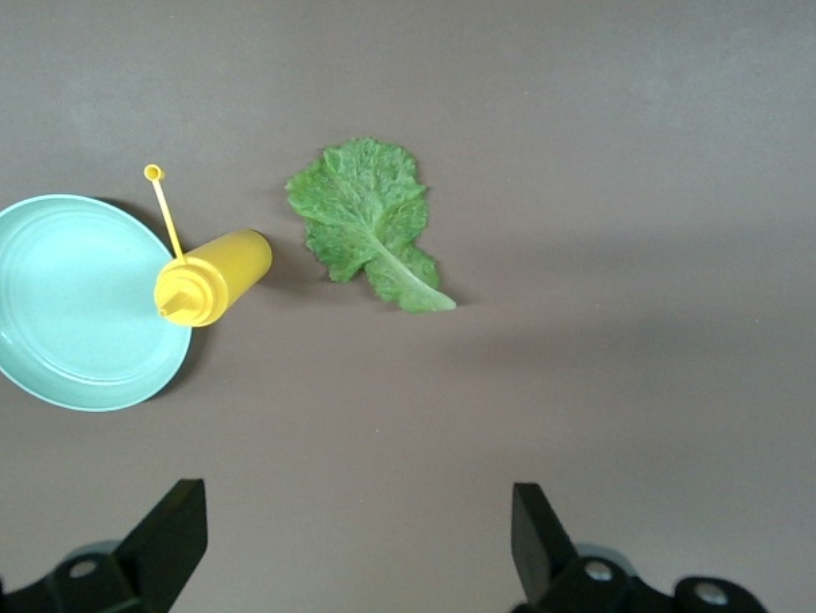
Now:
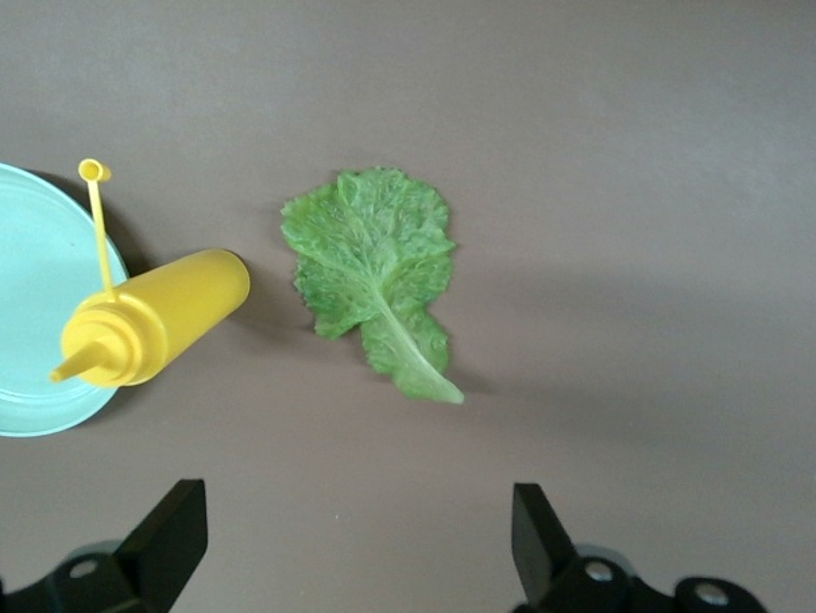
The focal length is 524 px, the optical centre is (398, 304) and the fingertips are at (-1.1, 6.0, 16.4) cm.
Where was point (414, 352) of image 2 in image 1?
[410, 276]
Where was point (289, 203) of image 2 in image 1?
[290, 180]
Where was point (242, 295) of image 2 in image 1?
[267, 261]
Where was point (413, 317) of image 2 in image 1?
[404, 252]
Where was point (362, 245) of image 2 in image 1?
[353, 202]
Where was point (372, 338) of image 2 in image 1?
[376, 273]
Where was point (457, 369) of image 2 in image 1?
[448, 286]
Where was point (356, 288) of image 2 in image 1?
[355, 237]
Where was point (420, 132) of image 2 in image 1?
[380, 105]
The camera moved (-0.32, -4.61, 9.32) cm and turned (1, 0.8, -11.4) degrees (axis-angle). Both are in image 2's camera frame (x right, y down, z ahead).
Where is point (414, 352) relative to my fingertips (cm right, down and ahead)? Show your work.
Match in image 1: (410, 276)
Lens distortion: small
With the camera's turn undone = (410, 276) rotated by (-1, -0.8, 11.4) degrees = (407, 287)
Shift in y = 287 − 352 = -65 px
Pixels from centre = 287 − 304 = -17 px
Depth = (focal length × move down − pixels from centre × move ahead) ÷ shift = (524 × (-4.61) − (-17) × 9.32) ÷ (-65) = (-2415.64 − (-158.44)) ÷ (-65) = -2257.2 ÷ (-65) = 34.7 cm
Right of the camera = (x − centre x) × depth ÷ focal length = (414 − 398) × 34.7 ÷ 524 = 1.1 cm
Down from the camera = (y − centre y) × depth ÷ focal length = (352 − 304) × 34.7 ÷ 524 = 3.2 cm
Offset = (right, down, depth) − fingertips = (1.1, 3.2, 34.7) − (-1.1, 6.0, 16.4) = (2.2, -2.8, 18.3) cm
Would closing now pinch that exact spot? no
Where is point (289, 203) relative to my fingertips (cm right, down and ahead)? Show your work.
Match in image 1: (290, 180)
Lens distortion: small
With the camera's turn undone = (290, 180) rotated by (-1, -0.8, 11.4) degrees = (309, 170)
Shift in y = 170 − 203 = -33 px
Pixels from centre = 170 − 304 = -134 px
Depth = (focal length × move down − pixels from centre × move ahead) ÷ shift = (524 × (-4.61) − (-134) × 9.32) ÷ (-33) = (-2415.64 − (-1248.88)) ÷ (-33) = -1166.76 ÷ (-33) = 35.4 cm
Right of the camera = (x − centre x) × depth ÷ focal length = (289 − 398) × 35.4 ÷ 524 = -7.4 cm
Down from the camera = (y − centre y) × depth ÷ focal length = (203 − 304) × 35.4 ÷ 524 = -6.8 cm
Offset = (right, down, depth) − fingertips = (-7.4, -6.8, 35.4) − (-1.1, 6.0, 16.4) = (-6.3, -12.8, 19.0) cm
Would closing now pinch that exact spot? no
